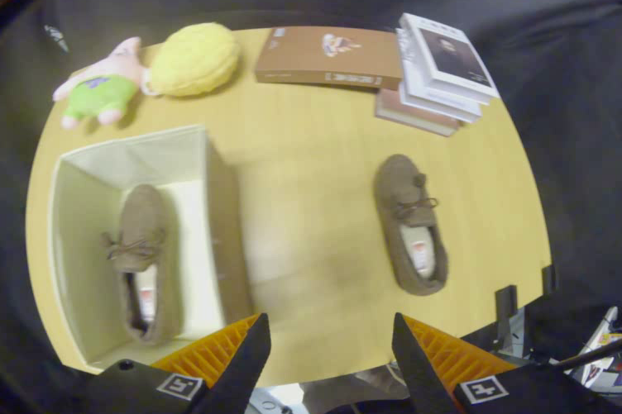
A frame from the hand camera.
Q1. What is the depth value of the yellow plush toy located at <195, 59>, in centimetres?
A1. I'd estimate 30.6 centimetres.

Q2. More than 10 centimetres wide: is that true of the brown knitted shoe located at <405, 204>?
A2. No

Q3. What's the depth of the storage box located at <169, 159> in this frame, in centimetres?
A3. Maybe 26.6 centimetres.

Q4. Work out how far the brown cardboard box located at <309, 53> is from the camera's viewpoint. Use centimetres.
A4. Looks like 39.5 centimetres.

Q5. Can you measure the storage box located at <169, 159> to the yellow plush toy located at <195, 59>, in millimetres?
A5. About 210 millimetres apart.

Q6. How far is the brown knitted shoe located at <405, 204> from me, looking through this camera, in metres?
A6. 0.354 metres or so.

